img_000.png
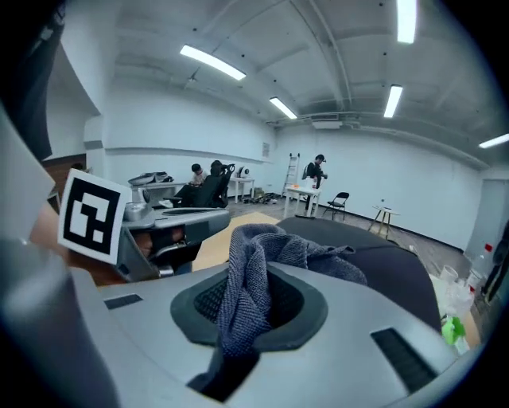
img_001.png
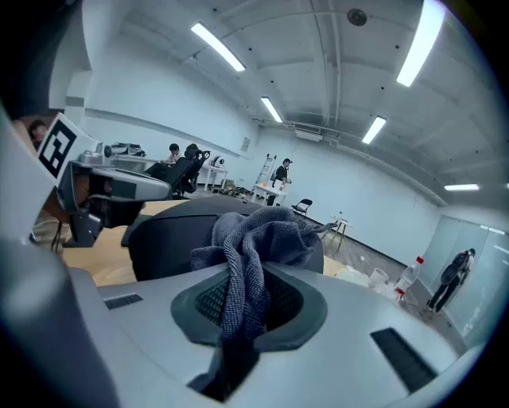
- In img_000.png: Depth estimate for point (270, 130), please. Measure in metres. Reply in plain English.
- 4.66 m or so.
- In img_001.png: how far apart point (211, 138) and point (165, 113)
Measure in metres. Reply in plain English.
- Best guess: 1.56 m.
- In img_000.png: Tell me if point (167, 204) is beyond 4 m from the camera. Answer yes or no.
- no
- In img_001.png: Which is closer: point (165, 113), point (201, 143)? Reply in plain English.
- Point (165, 113) is nearer.
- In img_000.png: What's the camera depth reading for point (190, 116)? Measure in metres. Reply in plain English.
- About 2.50 m from the camera.
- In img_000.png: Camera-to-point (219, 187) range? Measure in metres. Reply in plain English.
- Around 2.06 m.
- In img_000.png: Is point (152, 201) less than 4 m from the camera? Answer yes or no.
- yes
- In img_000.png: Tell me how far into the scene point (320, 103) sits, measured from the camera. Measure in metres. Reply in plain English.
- Maybe 2.89 m.
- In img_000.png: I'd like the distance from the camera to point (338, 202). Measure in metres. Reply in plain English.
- The depth is 3.64 m.
